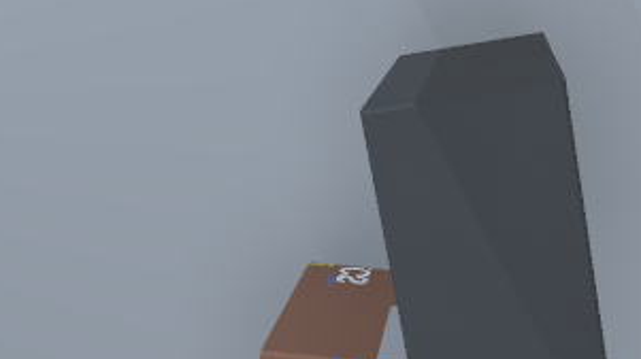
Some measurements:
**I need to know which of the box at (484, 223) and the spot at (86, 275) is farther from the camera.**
spot at (86, 275)

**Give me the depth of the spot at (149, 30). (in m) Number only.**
0.32

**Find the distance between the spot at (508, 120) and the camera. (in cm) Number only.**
21

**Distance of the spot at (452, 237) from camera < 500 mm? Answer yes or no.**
Yes

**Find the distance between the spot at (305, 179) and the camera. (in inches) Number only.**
13

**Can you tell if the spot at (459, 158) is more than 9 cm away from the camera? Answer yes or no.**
Yes

